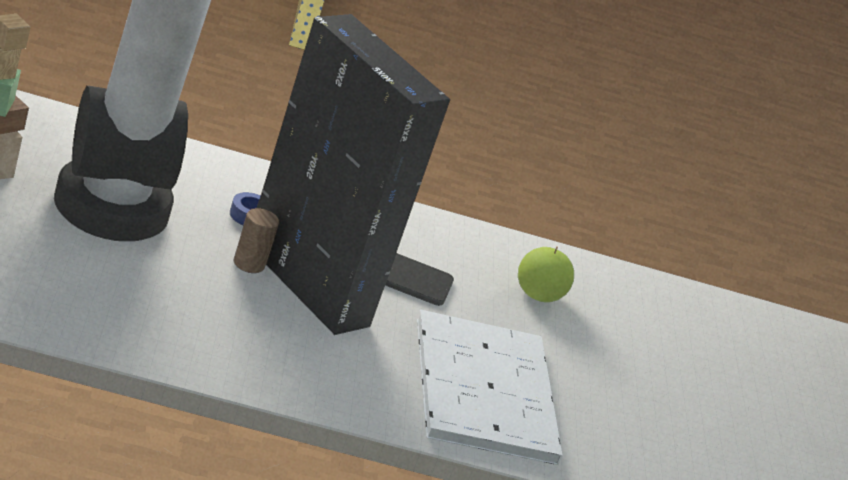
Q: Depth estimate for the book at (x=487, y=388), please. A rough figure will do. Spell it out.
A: Two hundred sixteen centimetres.
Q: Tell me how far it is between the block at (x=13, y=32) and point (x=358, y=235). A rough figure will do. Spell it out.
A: Forty-five centimetres.
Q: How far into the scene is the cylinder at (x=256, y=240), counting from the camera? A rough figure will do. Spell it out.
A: Two hundred twenty-one centimetres.
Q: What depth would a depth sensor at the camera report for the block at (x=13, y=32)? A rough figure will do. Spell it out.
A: Two hundred thirteen centimetres.
